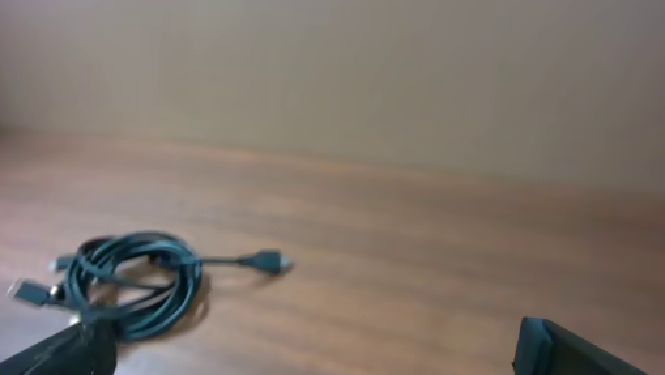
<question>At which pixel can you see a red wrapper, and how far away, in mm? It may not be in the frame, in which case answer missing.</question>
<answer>missing</answer>
<question>Checking: how far is the plug located at <264, 261> from my camera right now, in mm? No need to be exact. It may not be in the frame, in which case answer missing.</question>
<answer>412</answer>
<question>Tell me the distance between the camera and the point at <344, 258>. Measure in mm. No need to be exact.</question>
<answer>436</answer>
